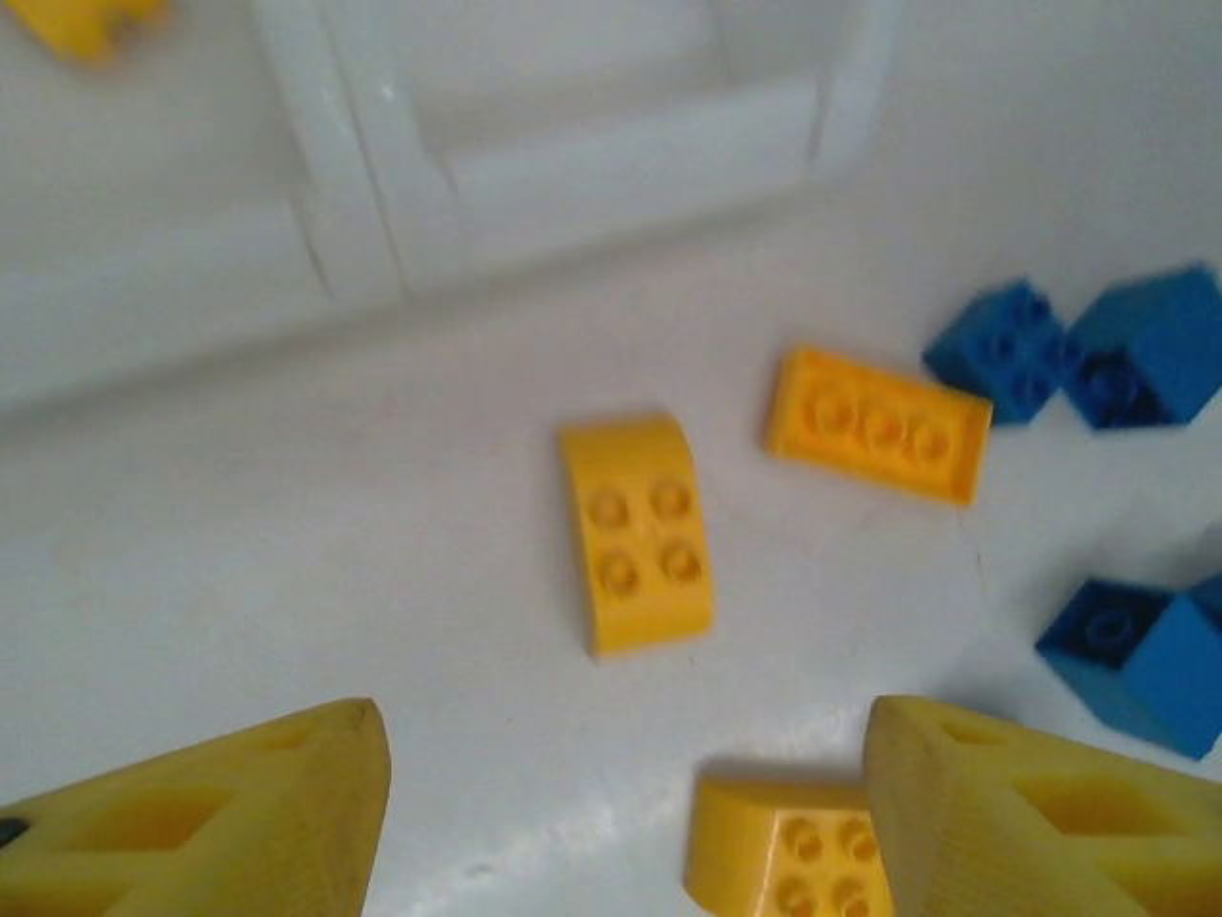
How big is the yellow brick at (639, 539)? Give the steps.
Actual size ≈ 5.9 cm
Edges: (620, 418), (656, 642)
Apparent size = √((656 − 620)² + (642 − 418)²) = 227 px
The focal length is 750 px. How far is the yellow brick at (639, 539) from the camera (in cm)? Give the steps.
Depth = focal length × actual size / apparent size = 750 × 5.9 / 227 = 19.5 cm
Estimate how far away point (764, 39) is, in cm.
19.8
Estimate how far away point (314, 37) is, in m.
0.124
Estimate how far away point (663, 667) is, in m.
0.210
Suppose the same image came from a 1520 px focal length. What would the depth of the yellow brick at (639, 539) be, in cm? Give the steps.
Depth = focal length × actual size / apparent size = 1520 × 5.9 / 227 = 39.5 cm
